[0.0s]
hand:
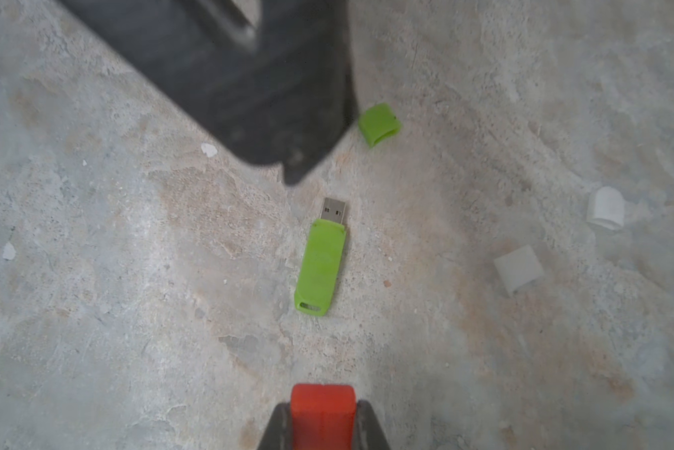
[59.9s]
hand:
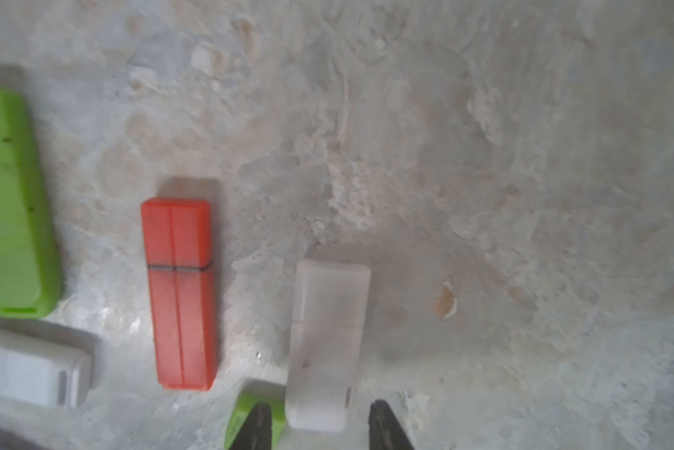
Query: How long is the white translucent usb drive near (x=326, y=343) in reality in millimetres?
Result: 52
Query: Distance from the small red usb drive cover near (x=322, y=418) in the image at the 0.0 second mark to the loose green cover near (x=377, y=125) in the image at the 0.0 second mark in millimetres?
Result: 146
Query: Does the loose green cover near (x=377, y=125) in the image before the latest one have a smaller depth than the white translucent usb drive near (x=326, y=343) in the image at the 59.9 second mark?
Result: No
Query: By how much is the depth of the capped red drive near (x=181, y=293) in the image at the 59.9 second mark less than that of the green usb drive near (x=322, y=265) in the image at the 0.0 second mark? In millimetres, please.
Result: 73
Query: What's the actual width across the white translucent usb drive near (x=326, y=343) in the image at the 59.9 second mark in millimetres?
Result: 21
